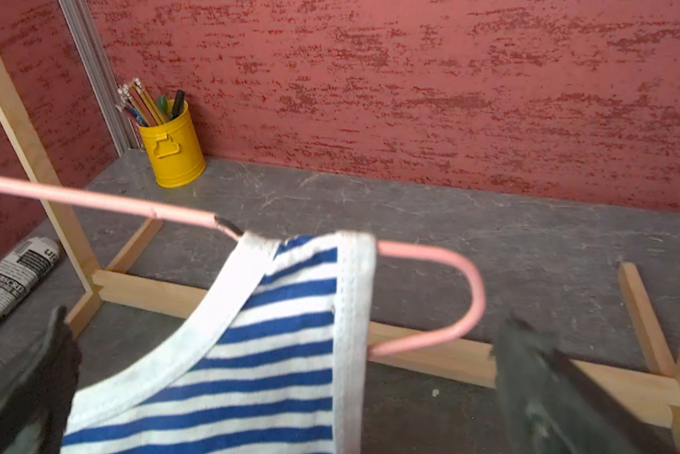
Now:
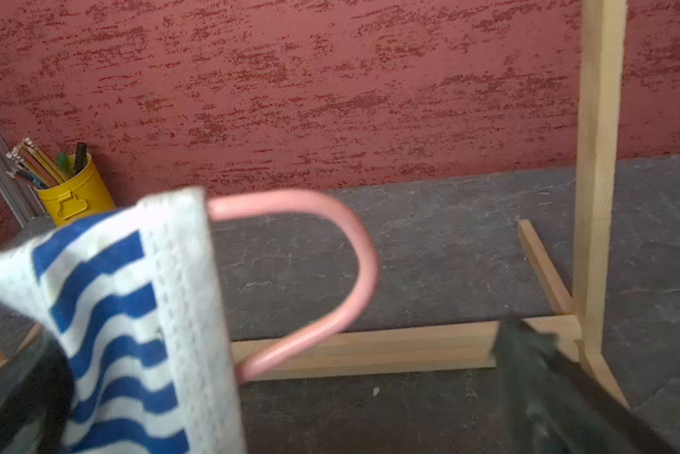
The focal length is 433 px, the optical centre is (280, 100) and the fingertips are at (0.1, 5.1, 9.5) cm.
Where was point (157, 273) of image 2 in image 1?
[341, 274]
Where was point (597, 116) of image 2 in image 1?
out of view
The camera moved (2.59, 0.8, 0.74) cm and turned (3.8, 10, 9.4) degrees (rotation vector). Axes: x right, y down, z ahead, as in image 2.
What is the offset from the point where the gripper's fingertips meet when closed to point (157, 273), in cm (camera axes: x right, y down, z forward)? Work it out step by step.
In image 1: (341, 274)
Lens distortion: small
With the camera's turn undone = (341, 274) rotated by (-3.8, -10, -9.4) degrees = (296, 299)
Disparity in x = 296 − 157 = 139 px
Pixels from centre = 296 − 280 = 16 px
Depth = (focal length × move right − pixels from centre × move ahead) ÷ disparity = (433 × 2.59 − 16 × 0.74) ÷ 139 = (1121.47 − 11.84) ÷ 139 = 1109.63 ÷ 139 = 8.0 cm
Right of the camera ≈ -2.3 cm
Down from the camera ≈ 3.0 cm
From the fingertips = (right, down, depth) − fingertips = (-2.3, 3.0, 8.0) − (0.1, 5.1, 9.5) = (-2.4, -2.1, -1.5) cm
Between the fingers? no
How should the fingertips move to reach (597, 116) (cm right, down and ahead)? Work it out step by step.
In image 1: out of view, so can't triangulate
Estimated depth ≈ 26.4 cm
Right of the camera = (x − centre x) × depth ÷ focal length = (597 − 280) × 26.4 ÷ 433 = 19.3 cm
Down from the camera = (y − centre y) × depth ÷ focal length = (116 − 100) × 26.4 ÷ 433 = 1.0 cm
From the fingertips = (right, down, depth) − fingertips = (19.3, 1.0, 26.4) − (0.1, 5.1, 9.5) = (19.2, -4.1, 16.9) cm
Between the fingers? no
